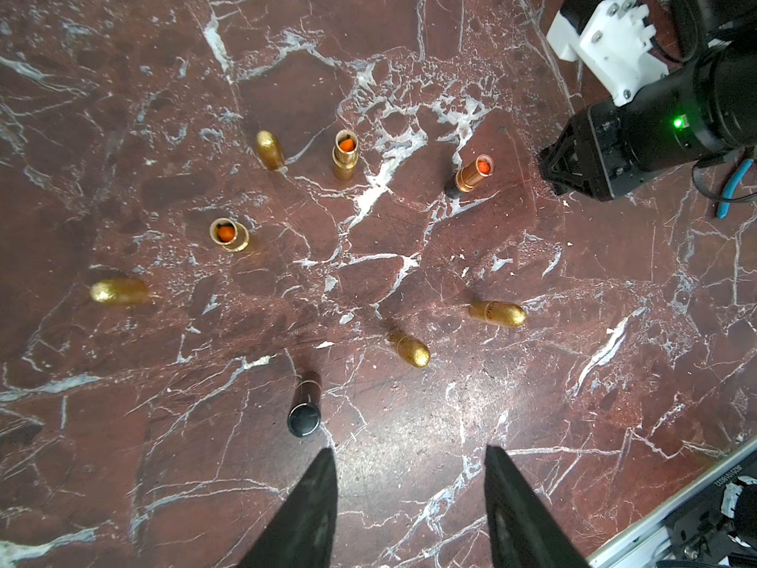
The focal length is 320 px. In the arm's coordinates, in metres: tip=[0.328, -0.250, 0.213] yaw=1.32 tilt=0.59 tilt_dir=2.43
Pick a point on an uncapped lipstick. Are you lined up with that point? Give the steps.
Uncapped lipstick: pixel (472, 177)
Going straight down, the gripper lands at: (347, 351)
Error right in the picture ≈ 0.092 m
Error up in the picture ≈ 0.133 m
Picture right, in the arm's axes = (cos(yaw), sin(yaw)) = (cos(1.32), sin(1.32)) = (0.248, 0.969)
Picture up, in the arm's axes = (-sin(yaw), cos(yaw)) = (-0.969, 0.248)
Move = error right × picture right + error up × picture up = 0.092 × (0.248, 0.969) + 0.133 × (-0.969, 0.248) = (-0.106, 0.122) m
Target = tip + move = (0.328, -0.250) + (-0.106, 0.122) = (0.222, -0.128) m
Distance to move = √((-0.106)² + 0.122²) = 0.162 m
Lined up (within 0.02 m)? 0.162 ≥ 0.02, so no
